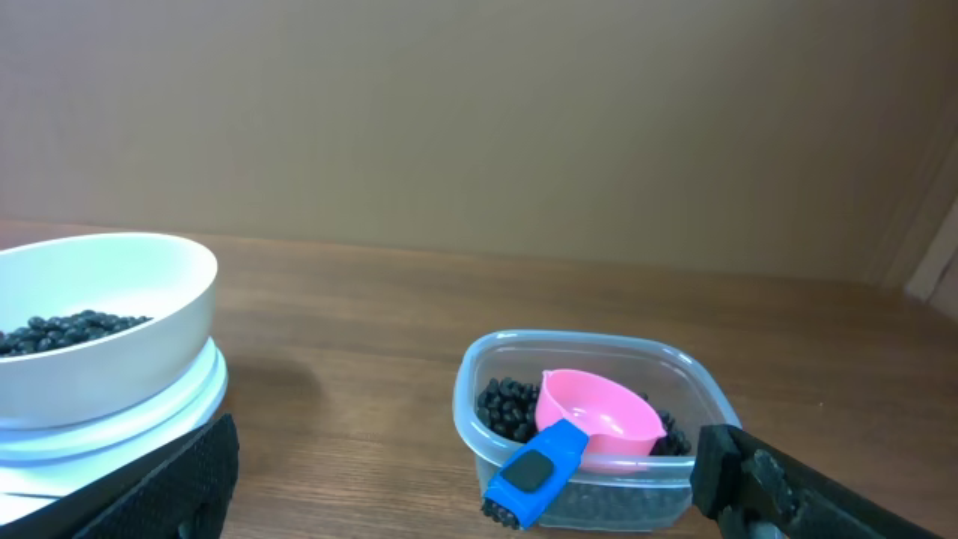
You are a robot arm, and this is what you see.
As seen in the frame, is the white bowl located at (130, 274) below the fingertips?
No
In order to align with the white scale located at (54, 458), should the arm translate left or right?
Left
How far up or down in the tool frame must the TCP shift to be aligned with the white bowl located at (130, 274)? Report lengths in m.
Down by 0.088 meters
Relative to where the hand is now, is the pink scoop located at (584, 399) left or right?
Right
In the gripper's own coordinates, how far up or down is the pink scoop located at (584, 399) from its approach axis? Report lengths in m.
Down by 0.136 meters
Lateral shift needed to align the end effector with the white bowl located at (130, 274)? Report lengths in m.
Left by 0.268 meters
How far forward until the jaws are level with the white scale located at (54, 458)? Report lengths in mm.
127 millimeters
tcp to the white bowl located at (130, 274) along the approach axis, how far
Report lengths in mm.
264 millimeters
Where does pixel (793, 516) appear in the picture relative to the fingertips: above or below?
Below
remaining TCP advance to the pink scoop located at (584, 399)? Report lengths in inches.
7.1 inches
